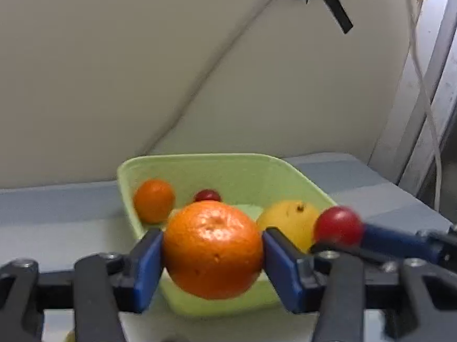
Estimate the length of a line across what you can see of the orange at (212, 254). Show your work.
True size ≈ 3.7 cm
Opposite edges: (212, 201), (212, 299)
Apparent size = 299 − 201 = 98 px
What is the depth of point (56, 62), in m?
0.324
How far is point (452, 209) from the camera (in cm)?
56.0
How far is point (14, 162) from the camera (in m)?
0.344
